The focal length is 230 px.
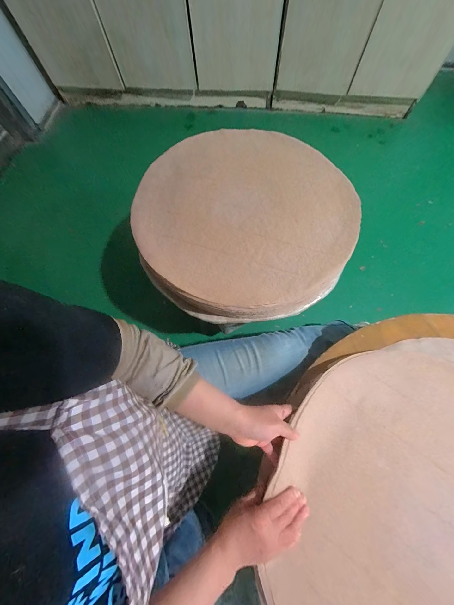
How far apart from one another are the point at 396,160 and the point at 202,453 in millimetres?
1430

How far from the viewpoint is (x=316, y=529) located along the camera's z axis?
379 mm

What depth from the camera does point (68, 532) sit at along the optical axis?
171 mm

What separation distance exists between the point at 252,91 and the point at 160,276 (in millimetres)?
1180

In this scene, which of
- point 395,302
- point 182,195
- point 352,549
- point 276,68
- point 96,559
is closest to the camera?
point 96,559

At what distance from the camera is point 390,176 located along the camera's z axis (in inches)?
41.82

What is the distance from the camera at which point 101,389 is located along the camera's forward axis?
0.21 metres

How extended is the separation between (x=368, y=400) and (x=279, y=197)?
1.597 feet

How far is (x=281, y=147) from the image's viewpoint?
25.05 inches

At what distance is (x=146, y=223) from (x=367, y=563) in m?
0.76

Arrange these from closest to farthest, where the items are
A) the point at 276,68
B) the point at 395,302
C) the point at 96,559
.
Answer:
the point at 96,559
the point at 395,302
the point at 276,68

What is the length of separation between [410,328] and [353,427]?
247mm

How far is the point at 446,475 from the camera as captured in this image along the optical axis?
0.39 m

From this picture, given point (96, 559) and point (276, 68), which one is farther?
point (276, 68)

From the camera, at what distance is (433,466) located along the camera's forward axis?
1.301 ft

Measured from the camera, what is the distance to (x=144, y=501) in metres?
0.24

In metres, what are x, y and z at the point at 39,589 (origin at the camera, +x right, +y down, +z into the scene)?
(-0.116, 0.178, 0.142)

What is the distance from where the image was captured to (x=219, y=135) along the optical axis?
2.084 ft

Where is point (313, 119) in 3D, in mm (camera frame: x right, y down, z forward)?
(444, -934, 1172)

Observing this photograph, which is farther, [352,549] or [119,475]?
[352,549]

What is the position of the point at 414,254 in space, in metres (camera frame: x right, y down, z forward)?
(0.737, -0.188, 0.899)

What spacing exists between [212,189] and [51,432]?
0.57m

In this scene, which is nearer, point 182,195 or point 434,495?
point 434,495
